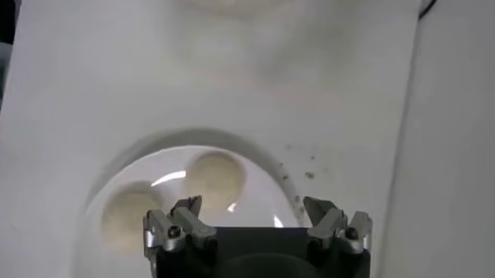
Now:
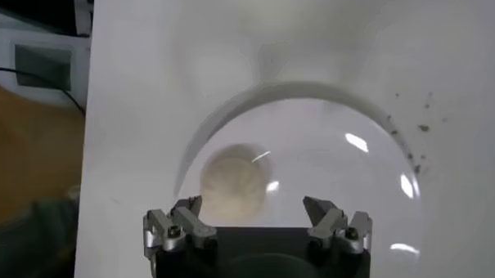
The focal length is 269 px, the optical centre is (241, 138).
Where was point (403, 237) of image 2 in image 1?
hidden
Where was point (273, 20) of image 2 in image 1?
[186, 73]
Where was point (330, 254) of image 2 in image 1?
on the gripper
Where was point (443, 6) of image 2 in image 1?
[329, 77]
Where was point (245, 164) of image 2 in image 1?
[145, 200]
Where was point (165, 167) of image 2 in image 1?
[73, 197]
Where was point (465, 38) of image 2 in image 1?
[345, 104]
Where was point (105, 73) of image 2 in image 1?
[21, 105]
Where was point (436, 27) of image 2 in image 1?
[323, 93]
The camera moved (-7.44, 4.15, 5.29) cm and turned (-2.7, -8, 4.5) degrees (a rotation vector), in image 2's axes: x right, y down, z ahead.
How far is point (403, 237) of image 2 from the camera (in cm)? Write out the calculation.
In image 1: hidden, so can't triangulate
Estimated depth: about 34.8 cm
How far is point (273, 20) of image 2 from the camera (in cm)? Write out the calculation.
In image 1: (186, 73)
Lens distortion: small
Corrected for the turn = (186, 73) rotated by (2.7, 8, -4.5) degrees = (218, 64)
Parallax in x = 218 - 273 = -55 px
Pixels from centre = 218 - 241 = -23 px
Depth = (focal length * move right - pixels from centre * move ahead) / parallax = (269 * (-7.44) - (-23) * 5.29) / (-55) = (-2001.36 - (-121.67)) / (-55) = -1879.69 / (-55) = 34.2 cm
